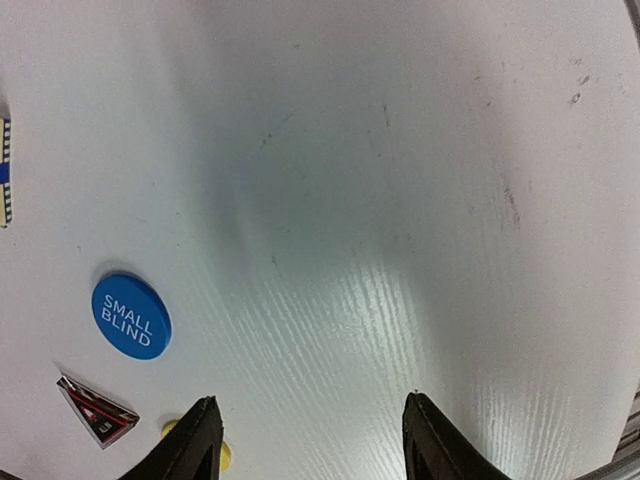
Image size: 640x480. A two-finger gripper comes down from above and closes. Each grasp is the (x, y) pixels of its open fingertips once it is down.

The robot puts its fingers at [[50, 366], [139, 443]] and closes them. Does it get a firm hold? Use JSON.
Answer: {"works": true}

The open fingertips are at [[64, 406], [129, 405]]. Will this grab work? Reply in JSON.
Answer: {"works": false, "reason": "slips"}

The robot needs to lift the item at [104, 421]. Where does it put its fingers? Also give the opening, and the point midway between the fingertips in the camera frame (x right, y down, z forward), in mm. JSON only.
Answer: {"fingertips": [[54, 378], [130, 439]], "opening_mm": 75, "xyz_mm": [-166, 127, 199]}

